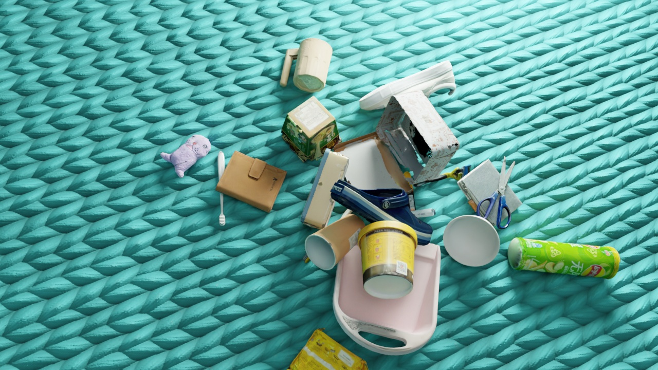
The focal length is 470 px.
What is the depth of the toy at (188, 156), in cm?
107.7
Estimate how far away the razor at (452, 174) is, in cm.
110.5
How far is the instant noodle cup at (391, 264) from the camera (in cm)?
91.5
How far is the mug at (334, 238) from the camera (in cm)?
96.5
